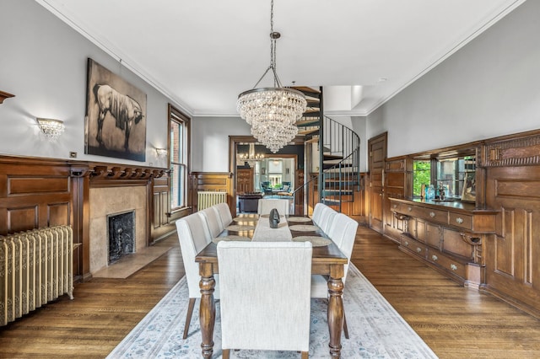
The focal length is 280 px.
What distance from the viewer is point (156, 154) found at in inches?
202

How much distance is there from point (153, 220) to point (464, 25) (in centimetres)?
531

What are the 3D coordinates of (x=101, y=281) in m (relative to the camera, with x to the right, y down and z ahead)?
(-1.92, 1.17, 3.21)

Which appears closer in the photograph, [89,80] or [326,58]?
[89,80]

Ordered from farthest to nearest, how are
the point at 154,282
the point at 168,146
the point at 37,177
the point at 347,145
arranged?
the point at 347,145
the point at 168,146
the point at 154,282
the point at 37,177

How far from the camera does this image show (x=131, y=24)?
3.16 meters

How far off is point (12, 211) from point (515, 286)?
4559mm

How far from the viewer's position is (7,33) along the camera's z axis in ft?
7.70

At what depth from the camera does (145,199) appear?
4.84m

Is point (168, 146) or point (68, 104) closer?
point (68, 104)

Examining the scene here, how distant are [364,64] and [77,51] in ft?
12.3

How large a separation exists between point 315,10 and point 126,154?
3.18 metres

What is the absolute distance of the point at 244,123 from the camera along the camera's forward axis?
7.20 meters

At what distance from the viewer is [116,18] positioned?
3.05 meters

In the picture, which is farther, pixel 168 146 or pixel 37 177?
pixel 168 146

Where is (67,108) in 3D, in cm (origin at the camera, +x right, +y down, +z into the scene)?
(-217, -77, 303)

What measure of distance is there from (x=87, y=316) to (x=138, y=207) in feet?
7.78

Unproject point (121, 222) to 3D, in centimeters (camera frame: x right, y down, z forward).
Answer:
(-232, 68, 440)

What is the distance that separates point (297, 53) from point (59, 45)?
2736 millimetres

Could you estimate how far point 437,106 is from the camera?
13.2 feet

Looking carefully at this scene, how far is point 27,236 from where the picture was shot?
2.31 m

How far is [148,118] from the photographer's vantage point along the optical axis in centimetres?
490

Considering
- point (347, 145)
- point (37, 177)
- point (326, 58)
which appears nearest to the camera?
point (37, 177)
